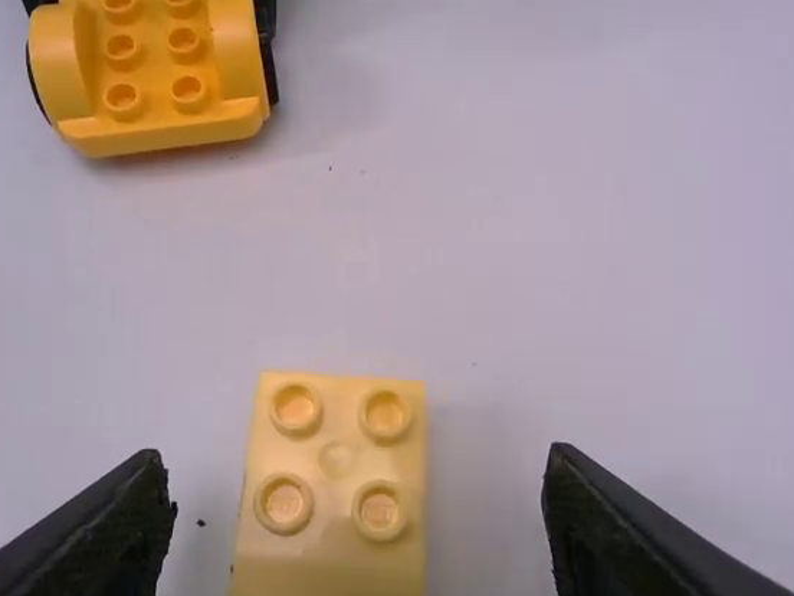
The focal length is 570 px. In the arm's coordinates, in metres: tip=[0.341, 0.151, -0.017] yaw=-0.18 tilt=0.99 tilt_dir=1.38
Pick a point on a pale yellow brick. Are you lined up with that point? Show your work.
Pale yellow brick: pixel (332, 494)
Going straight down, the gripper lands at: (356, 482)
Error right in the picture: about -0.005 m
Error up in the picture: about -0.003 m
Picture right, in the arm's axes = (cos(yaw), sin(yaw)) = (cos(-0.18), sin(-0.18)) = (0.984, -0.179)
Picture up, in the arm's axes = (-sin(yaw), cos(yaw)) = (0.179, 0.984)
Move = error right * picture right + error up * picture up = -0.005 * (0.984, -0.179) + (-0.003) * (0.179, 0.984) = (-0.005, -0.002) m
Goal = tip + move = (0.341, 0.151) + (-0.005, -0.002) = (0.336, 0.149) m
Length of the move = sqrt((-0.005)^2 + (-0.002)^2) = 0.005 m
Lined up (within 0.02 m)? 0.005 < 0.02, so yes
